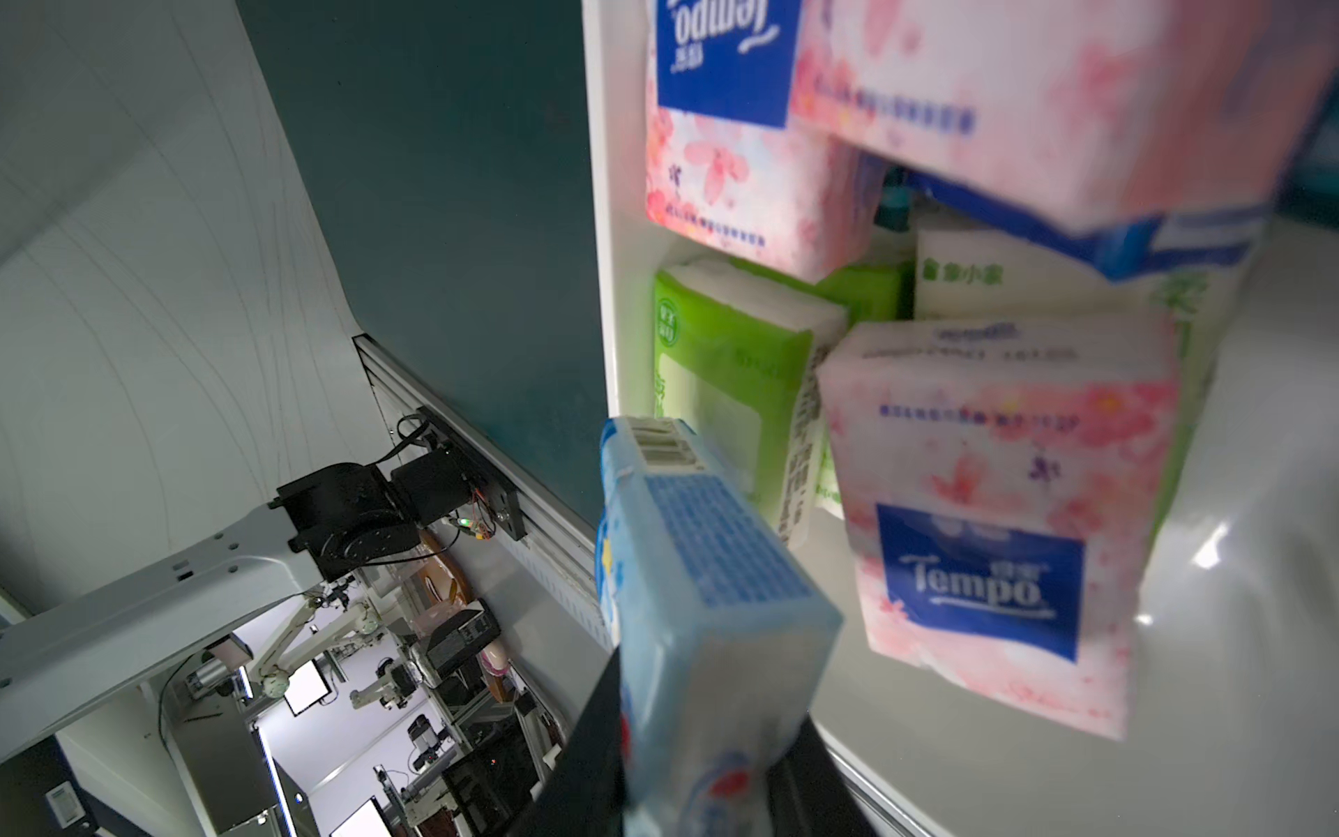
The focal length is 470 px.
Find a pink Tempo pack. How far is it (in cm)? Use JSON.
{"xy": [1001, 428], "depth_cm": 7.9}
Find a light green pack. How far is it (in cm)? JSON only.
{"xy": [746, 335], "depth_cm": 11.2}
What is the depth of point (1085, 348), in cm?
7.5
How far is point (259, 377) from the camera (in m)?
0.59
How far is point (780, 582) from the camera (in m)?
0.06
